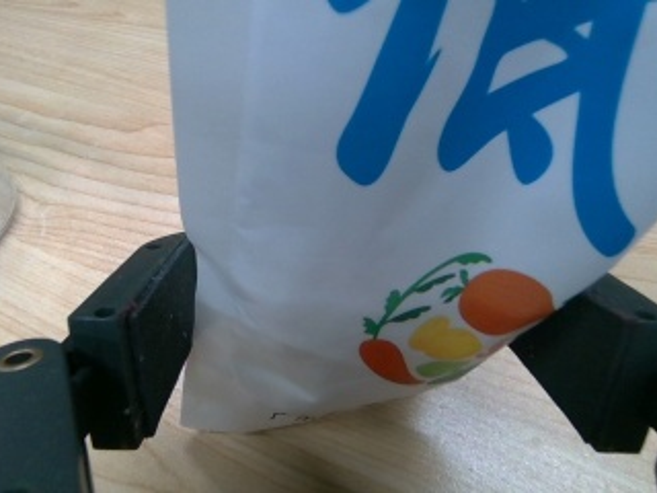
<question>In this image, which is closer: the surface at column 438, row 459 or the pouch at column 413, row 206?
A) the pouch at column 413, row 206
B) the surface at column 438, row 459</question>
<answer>A</answer>
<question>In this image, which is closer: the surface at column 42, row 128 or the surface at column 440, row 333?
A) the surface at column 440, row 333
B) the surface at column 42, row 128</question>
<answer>A</answer>
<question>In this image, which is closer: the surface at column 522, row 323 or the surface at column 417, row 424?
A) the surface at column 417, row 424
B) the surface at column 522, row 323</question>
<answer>B</answer>
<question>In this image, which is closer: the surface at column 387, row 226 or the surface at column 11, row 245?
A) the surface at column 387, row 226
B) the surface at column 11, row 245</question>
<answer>A</answer>
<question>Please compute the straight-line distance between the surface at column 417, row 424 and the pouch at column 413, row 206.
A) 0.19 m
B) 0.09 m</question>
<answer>B</answer>
